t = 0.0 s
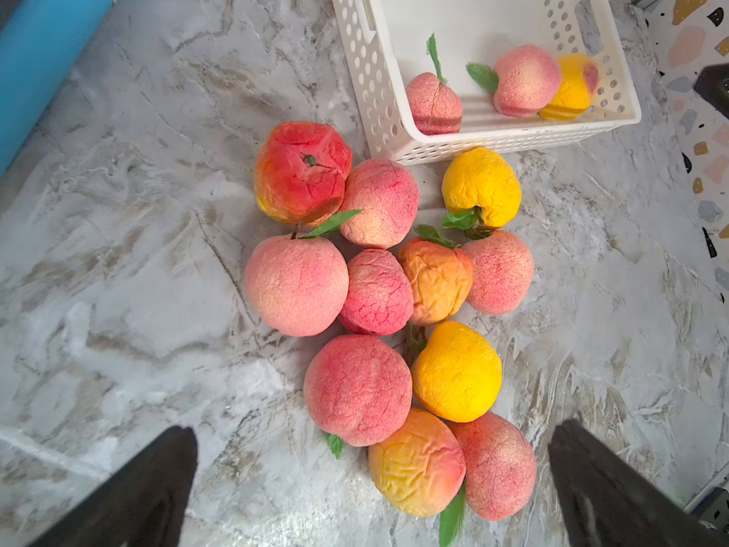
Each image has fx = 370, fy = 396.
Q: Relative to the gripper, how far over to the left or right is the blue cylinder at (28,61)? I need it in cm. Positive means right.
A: -19.9
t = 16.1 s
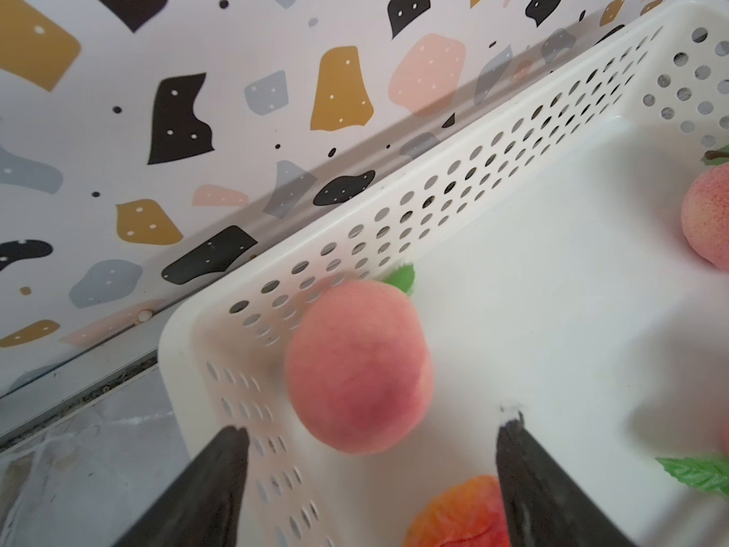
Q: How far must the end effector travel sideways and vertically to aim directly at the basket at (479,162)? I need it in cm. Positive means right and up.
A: [5.6, 3.3]
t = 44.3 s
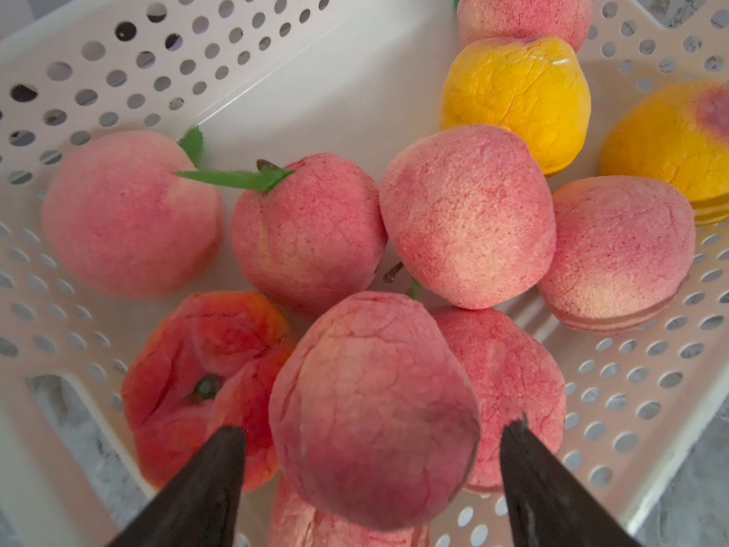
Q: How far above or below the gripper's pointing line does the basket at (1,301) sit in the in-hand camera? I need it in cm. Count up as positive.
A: 0.2
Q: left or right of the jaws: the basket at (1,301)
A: left
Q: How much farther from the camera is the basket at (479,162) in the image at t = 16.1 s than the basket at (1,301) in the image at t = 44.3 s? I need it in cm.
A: 5.2
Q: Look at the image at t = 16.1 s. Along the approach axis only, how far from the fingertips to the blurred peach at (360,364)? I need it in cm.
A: 4.2
